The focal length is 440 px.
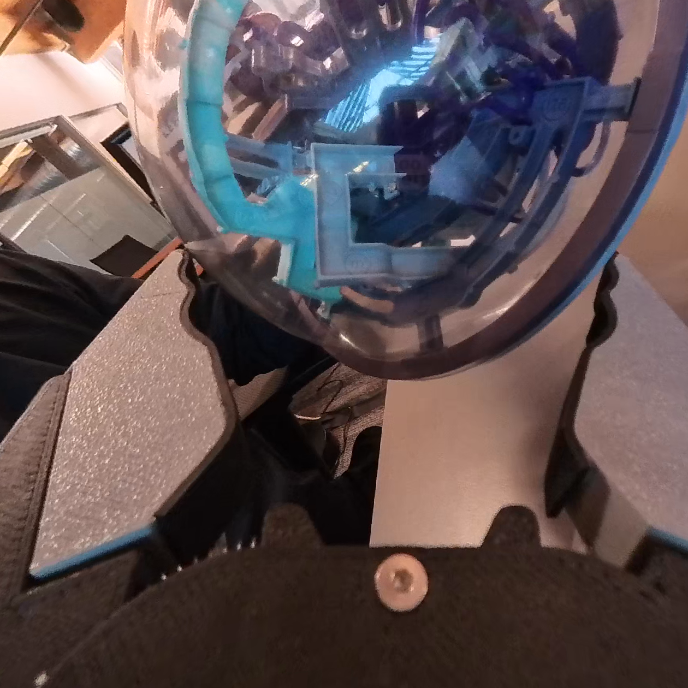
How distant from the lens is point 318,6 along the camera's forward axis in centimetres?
8.4

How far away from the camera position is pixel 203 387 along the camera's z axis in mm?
85

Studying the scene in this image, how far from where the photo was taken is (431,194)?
3.39 inches

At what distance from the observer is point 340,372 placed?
82.03 inches

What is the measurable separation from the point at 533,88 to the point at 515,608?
8.5 centimetres

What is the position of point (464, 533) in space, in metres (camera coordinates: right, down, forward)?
(0.048, 0.071, 0.178)

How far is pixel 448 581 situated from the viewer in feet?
0.175

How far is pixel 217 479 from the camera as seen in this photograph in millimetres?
74

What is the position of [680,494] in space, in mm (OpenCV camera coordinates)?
(49, 21, 61)

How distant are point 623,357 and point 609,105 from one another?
0.049 meters

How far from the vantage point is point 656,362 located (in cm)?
8.0

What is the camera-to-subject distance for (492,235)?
0.280ft

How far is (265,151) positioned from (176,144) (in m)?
0.024

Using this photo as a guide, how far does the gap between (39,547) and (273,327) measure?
1.336 feet

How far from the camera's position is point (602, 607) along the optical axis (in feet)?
0.162

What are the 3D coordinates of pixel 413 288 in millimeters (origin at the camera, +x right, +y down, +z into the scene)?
(16, -13, 95)
